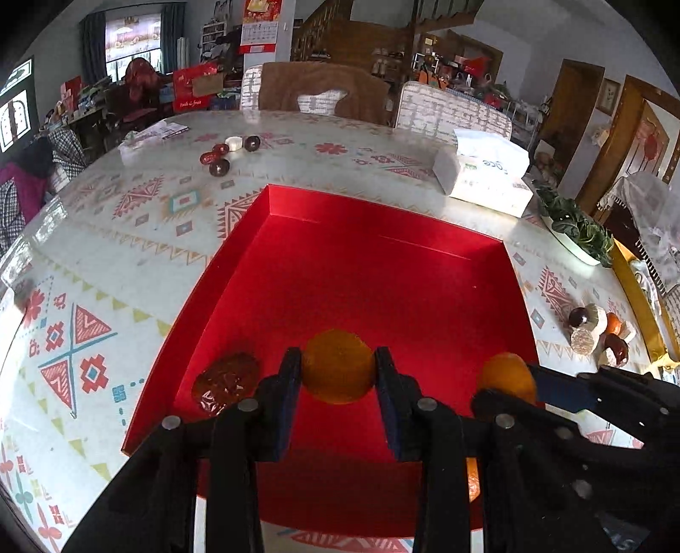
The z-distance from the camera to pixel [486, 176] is 11 inches.
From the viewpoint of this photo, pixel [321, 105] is 26 inches away.
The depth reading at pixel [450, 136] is 27 inches.
